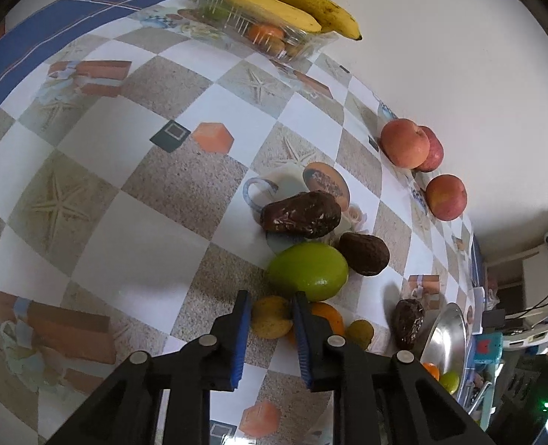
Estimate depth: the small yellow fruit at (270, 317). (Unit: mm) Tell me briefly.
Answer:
From the viewpoint of this photo, the small yellow fruit at (270, 317) is 117 mm away.
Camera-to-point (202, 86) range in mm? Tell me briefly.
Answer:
Seen from the camera, point (202, 86) lies at a depth of 164 mm.
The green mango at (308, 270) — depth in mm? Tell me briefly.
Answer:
The depth of the green mango at (308, 270) is 128 mm.
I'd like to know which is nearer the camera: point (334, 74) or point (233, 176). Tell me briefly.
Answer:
The nearer to the camera, of point (334, 74) and point (233, 176), is point (233, 176).
